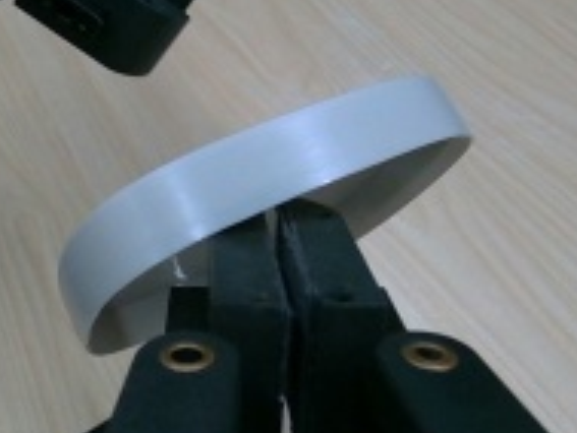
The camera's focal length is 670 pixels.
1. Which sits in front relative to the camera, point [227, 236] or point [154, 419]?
Point [154, 419] is nearer.
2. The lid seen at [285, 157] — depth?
I'd say 9.4 cm.
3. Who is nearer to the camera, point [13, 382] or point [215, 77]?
Point [13, 382] is closer.
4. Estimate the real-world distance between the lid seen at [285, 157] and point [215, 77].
They're about 28.8 cm apart.
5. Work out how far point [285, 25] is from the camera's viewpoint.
Maybe 40.8 cm.
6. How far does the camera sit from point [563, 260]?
Looks like 31.6 cm.
